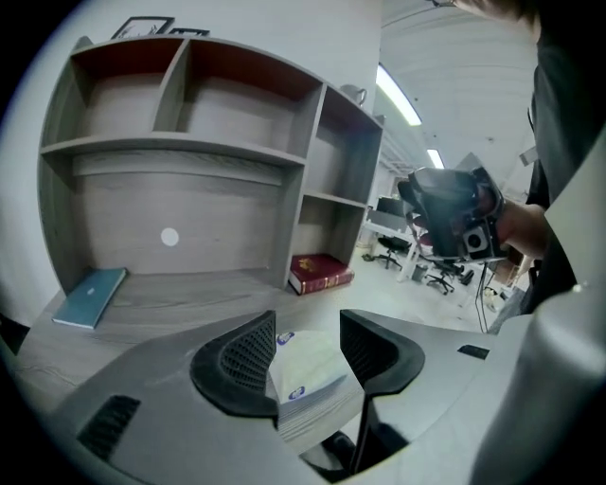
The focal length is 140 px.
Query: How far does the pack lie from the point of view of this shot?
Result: 162 millimetres from the camera.
